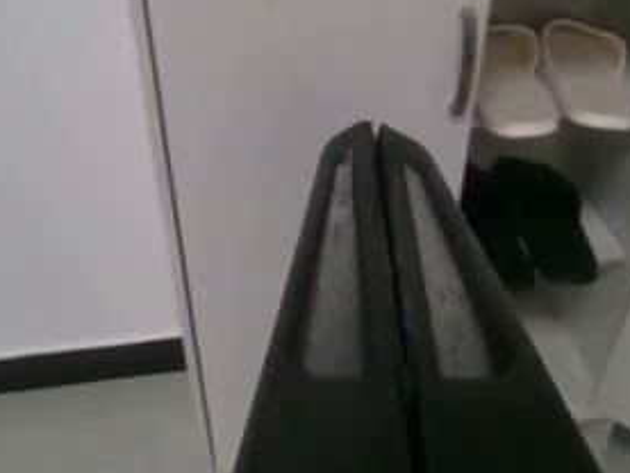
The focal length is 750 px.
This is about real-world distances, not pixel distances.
Point [46, 69] lies at a distance from point [214, 294] of about 37.4 centimetres.
The depth at point [46, 69] is 89.7 centimetres.
By my estimate, point [233, 262] is 73.0 centimetres from the camera.
